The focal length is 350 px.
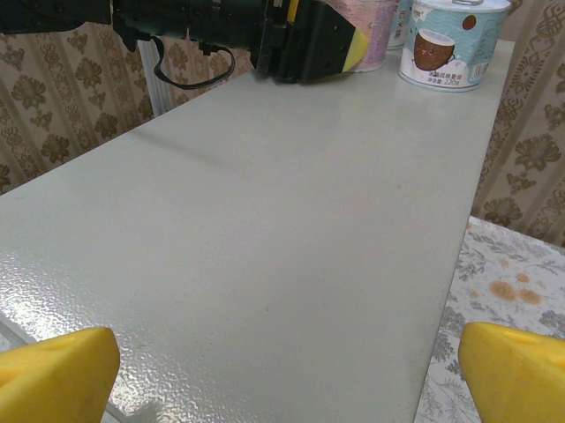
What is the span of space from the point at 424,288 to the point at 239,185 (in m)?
0.103

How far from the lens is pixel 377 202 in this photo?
17.8 centimetres

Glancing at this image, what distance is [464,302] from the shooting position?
547 mm

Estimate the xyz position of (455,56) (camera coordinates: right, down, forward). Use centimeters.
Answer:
(13.8, -12.6, 27.7)

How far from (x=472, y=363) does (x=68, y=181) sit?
0.198 meters

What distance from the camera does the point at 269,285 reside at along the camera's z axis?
0.446 feet

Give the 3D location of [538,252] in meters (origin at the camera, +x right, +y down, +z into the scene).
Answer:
(0.473, 0.077, 0.635)

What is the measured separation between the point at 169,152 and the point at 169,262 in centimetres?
8.9

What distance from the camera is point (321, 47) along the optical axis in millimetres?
277

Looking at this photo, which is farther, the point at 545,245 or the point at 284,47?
the point at 545,245

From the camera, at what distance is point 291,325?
0.404 feet

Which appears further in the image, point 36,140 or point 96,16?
point 36,140

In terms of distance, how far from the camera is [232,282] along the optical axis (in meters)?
0.137

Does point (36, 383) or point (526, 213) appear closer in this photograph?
point (36, 383)

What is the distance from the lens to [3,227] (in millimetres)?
155

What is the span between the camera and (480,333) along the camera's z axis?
85 mm

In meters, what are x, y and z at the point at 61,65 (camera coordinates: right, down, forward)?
(-0.499, -0.326, 0.761)

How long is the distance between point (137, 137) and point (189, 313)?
5.50 inches

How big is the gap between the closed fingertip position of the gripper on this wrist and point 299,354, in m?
0.025

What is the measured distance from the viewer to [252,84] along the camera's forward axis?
293 mm

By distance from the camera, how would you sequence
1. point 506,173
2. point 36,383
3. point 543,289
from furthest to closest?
point 506,173 → point 543,289 → point 36,383

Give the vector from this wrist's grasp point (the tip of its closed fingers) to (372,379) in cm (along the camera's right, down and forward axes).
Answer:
(2.7, 1.8, 1.6)

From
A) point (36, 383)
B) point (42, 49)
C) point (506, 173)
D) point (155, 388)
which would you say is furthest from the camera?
point (42, 49)

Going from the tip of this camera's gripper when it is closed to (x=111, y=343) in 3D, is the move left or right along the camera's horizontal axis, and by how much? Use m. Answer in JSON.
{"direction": "left", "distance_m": 0.047}

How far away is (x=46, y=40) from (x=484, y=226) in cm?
98.2

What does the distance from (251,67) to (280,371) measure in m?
0.812

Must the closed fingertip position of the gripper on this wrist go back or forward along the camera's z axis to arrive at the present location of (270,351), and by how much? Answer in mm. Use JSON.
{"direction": "forward", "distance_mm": 22}
